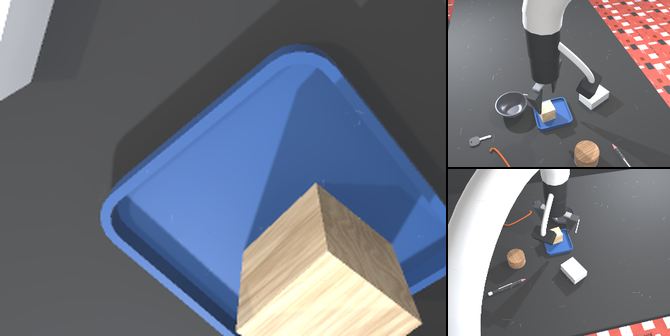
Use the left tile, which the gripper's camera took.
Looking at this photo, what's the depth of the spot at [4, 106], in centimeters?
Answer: The camera is 15.5 cm from the spot at [4, 106].
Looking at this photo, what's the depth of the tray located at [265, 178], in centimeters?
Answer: The camera is 15.4 cm from the tray located at [265, 178].
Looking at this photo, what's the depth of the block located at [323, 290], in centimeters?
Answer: The camera is 12.6 cm from the block located at [323, 290].
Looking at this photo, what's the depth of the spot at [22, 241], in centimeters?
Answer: The camera is 17.9 cm from the spot at [22, 241].
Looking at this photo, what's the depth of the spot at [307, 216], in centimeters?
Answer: The camera is 14.3 cm from the spot at [307, 216].
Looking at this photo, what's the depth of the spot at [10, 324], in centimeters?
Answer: The camera is 19.8 cm from the spot at [10, 324].
